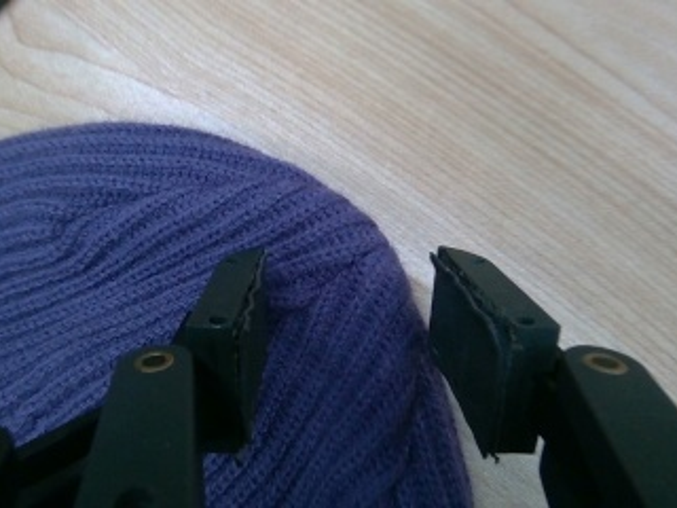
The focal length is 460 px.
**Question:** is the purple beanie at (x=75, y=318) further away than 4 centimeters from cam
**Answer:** yep

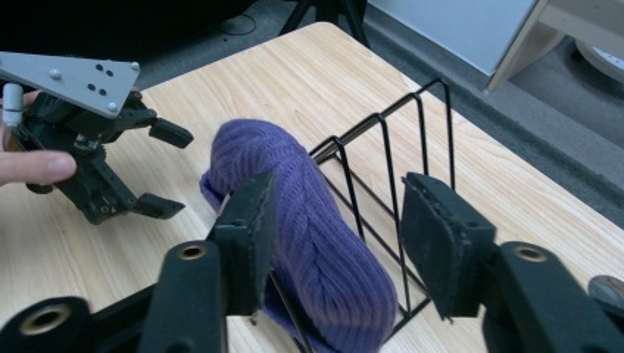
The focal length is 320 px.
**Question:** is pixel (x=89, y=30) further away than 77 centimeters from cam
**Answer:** yep

